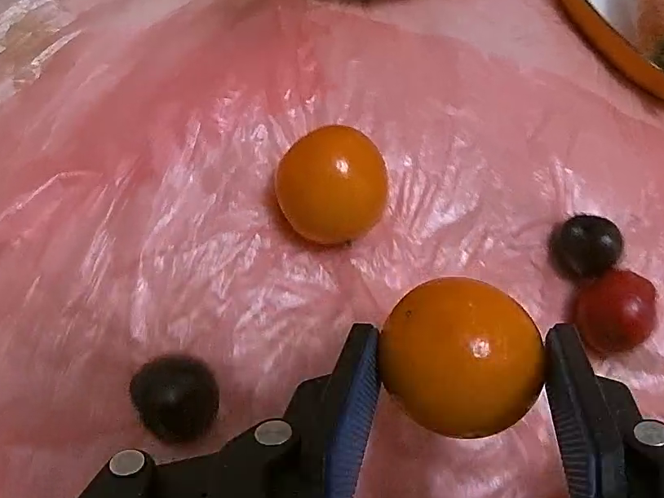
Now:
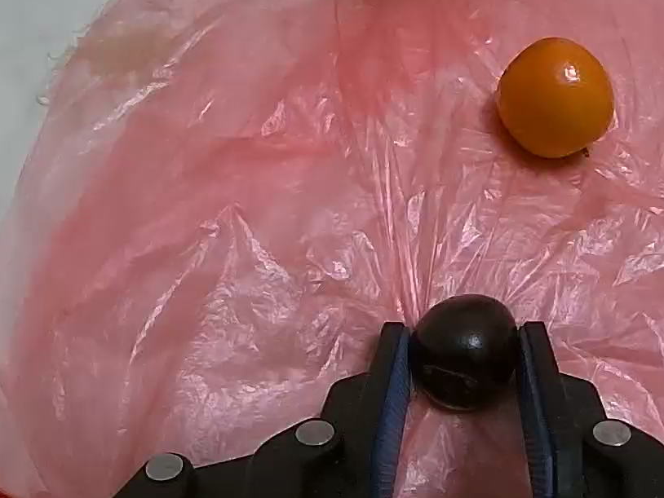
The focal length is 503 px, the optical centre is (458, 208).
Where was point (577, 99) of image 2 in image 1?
[341, 191]
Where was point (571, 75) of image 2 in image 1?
[341, 167]
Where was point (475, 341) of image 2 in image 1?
[172, 395]
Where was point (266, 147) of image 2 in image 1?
[78, 175]
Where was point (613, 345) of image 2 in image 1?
hidden
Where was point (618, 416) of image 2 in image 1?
hidden
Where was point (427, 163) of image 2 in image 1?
[198, 221]
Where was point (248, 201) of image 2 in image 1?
[52, 223]
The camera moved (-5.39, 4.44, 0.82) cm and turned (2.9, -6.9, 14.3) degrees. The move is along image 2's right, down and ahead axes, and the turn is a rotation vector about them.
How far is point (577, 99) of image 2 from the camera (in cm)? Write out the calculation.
Match in image 1: (341, 191)
Lens distortion: small
Without the rotation = (341, 191) rotated by (-2.9, 6.9, -14.3) degrees = (405, 238)
Shift in x = 405 - 577 = -172 px
Pixels from centre = 405 - 458 = -53 px
Depth = (focal length * move right - pixels from centre * move ahead) / shift = (503 * (-5.39) - (-53) * 0.82) / (-172) = (-2711.17 - (-43.46)) / (-172) = -2667.71 / (-172) = 15.5 cm
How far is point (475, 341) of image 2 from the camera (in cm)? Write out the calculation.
Match in image 1: (172, 395)
Lens distortion: too large to triangulate
Depth by eye ~ 10.9 cm
